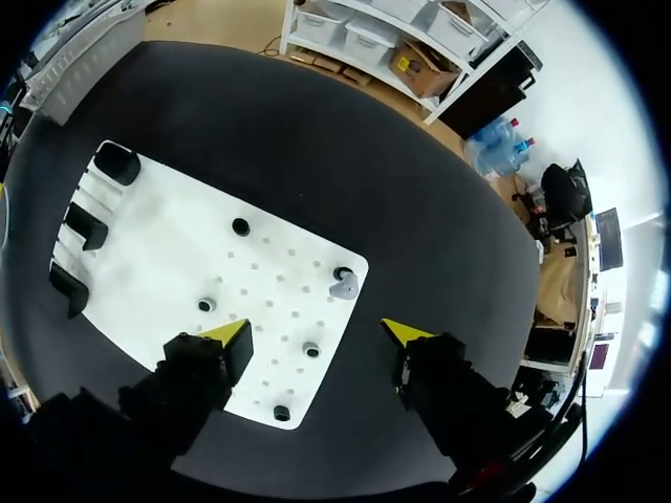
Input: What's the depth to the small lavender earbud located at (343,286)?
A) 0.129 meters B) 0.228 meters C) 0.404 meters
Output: A
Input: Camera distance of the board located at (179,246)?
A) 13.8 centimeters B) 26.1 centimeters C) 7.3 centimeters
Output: A
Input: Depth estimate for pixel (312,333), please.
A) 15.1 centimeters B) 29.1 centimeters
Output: A
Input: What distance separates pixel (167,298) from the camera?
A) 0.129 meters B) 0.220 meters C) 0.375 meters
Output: A
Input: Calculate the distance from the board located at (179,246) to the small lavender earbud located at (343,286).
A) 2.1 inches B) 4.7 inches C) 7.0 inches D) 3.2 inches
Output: B
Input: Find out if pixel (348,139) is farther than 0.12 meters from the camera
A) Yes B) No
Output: A
